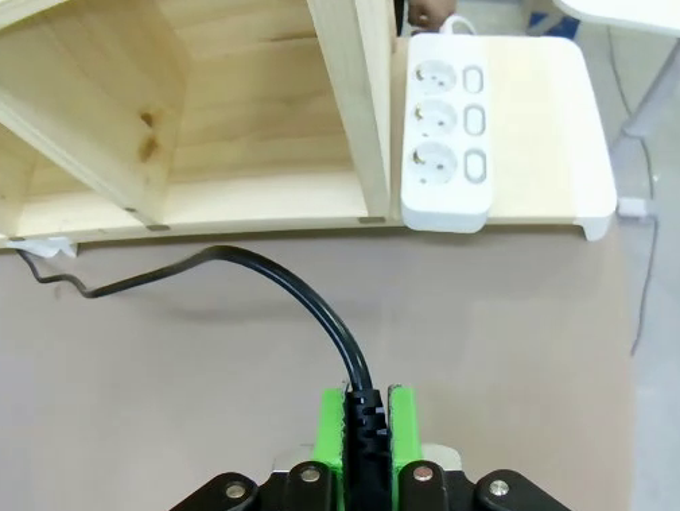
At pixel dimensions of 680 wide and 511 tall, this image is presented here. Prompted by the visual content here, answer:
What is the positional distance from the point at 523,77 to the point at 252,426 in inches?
16.16

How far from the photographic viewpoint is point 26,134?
0.825 feet

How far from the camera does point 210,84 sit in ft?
1.457

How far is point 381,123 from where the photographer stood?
289 millimetres

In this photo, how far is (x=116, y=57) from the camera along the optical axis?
327 mm

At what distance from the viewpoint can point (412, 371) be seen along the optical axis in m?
0.407

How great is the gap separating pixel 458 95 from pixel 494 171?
0.236 feet

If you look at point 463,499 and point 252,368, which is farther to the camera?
point 252,368

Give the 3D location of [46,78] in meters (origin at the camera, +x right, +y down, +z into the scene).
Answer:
(-0.182, -0.112, 0.251)

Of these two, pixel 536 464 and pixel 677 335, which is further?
pixel 677 335

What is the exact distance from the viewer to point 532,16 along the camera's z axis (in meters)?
1.486

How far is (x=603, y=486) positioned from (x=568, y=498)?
0.034m

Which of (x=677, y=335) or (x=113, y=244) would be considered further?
(x=677, y=335)

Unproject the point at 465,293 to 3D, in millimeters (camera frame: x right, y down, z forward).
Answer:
(110, 33, 420)

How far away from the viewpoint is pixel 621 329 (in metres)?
0.386

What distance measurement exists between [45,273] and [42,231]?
0.090 metres

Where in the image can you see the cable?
(292, 285)

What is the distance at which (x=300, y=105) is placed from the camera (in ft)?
1.378
